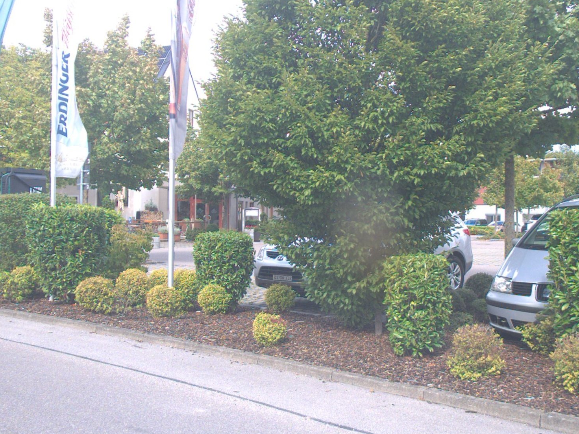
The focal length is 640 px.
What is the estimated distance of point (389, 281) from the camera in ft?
20.8

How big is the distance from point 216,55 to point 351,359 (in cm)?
334

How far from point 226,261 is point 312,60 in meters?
3.80

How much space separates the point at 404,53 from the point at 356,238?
1811 mm

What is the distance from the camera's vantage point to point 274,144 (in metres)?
6.30

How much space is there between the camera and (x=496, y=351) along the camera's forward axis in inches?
225

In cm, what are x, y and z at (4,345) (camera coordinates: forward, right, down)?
(788, -351, 151)

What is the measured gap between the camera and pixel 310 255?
7.13m

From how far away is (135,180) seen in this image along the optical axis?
19896mm

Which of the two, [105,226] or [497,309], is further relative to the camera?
[105,226]

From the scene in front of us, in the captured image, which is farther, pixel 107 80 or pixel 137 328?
pixel 107 80

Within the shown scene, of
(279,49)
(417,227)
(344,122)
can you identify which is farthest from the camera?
(417,227)

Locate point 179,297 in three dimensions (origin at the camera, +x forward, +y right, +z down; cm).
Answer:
(893, -155, 108)

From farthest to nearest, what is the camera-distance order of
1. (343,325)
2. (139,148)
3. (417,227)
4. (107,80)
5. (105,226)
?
(107,80), (139,148), (105,226), (343,325), (417,227)

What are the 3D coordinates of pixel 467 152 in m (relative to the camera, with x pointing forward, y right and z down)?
(6.45, 1.82, -0.63)

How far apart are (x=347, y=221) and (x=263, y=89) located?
1.59m

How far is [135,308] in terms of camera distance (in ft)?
30.6

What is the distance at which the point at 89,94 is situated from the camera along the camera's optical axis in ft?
57.5

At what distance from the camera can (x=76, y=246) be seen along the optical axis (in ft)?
32.5

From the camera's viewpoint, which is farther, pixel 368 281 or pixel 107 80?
pixel 107 80

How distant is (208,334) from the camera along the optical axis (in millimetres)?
7895

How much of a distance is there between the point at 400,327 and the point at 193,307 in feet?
16.2

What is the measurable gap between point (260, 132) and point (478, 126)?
2.17 metres
